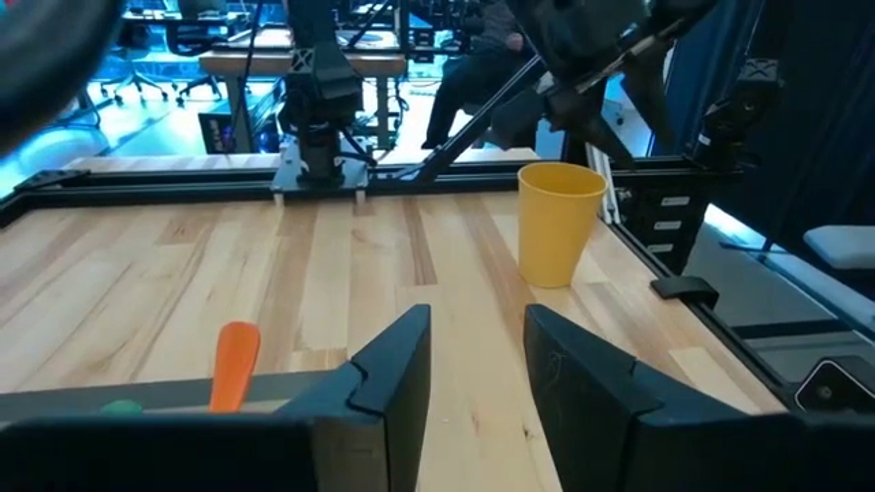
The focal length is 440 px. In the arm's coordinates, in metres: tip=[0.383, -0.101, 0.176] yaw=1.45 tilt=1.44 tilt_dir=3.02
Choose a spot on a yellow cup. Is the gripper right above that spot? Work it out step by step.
Yellow cup: at (544, 245)
Where the gripper would land: below the image
Offset right in the image ≈ 0.085 m
Offset up in the image ≈ 0.280 m
Image right, in the arm's axes = (cos(yaw), sin(yaw)) = (cos(1.45), sin(1.45)) = (0.121, 0.993)
Image up, in the arm's axes = (-sin(yaw), cos(yaw)) = (-0.993, 0.121)
Move = offset right × image right + offset up × image up = 0.085 × (0.121, 0.993) + 0.280 × (-0.993, 0.121) = (-0.268, 0.118) m
Goal = tip + move = (0.383, -0.101) + (-0.268, 0.118) = (0.115, 0.017) m
Distance to move = √((-0.268)² + 0.118²) = 0.293 m
Lined up (within 0.02 m)? 0.293 ≥ 0.02, so no
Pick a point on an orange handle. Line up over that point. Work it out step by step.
Orange handle: at (241, 335)
Where the gripper would land: below the image
Offset right in the image ≈ -0.106 m
Offset up in the image ≈ 0.078 m
Image right, in the arm's axes = (cos(yaw), sin(yaw)) = (cos(1.45), sin(1.45)) = (0.121, 0.993)
Image up, in the arm's axes = (-sin(yaw), cos(yaw)) = (-0.993, 0.121)
Move = offset right × image right + offset up × image up = -0.106 × (0.121, 0.993) + 0.078 × (-0.993, 0.121) = (-0.090, -0.096) m
Goal = tip + move = (0.383, -0.101) + (-0.090, -0.096) = (0.293, -0.197) m
Distance to move = √((-0.090)² + (-0.096)²) = 0.132 m
Lined up before moving (within 0.02 m)? 0.132 ≥ 0.02, so no
